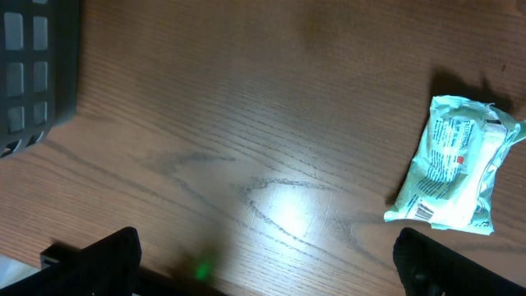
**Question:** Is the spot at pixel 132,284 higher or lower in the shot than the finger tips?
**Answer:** Lower

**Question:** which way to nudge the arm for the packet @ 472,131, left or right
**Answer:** Right

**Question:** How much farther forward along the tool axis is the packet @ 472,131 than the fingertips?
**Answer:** About 11.5 centimetres

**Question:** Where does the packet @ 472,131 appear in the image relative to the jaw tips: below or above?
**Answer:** Above

